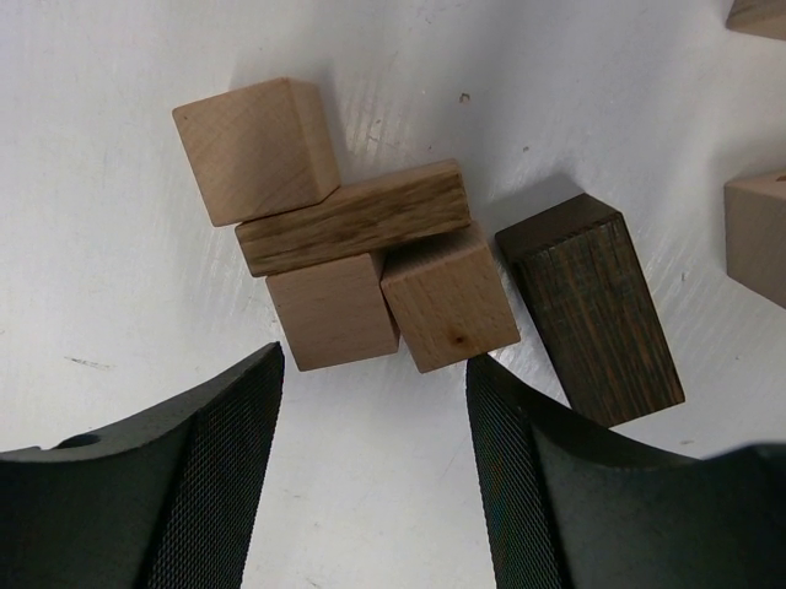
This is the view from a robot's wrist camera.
### If a gradient fades the image to black at its top edge, which of the dark brown cuboid located at 590,307 or the brown plank located at 356,217 would be dimmed more?
the brown plank

### If the brown plank located at 356,217 were moved to the other side of the dark brown cuboid located at 590,307, which way would it travel in the picture, right or left?
right

### Would the dark brown cuboid located at 590,307 be in the half of this photo touching the neighbouring image if the neighbour went on the right?
yes

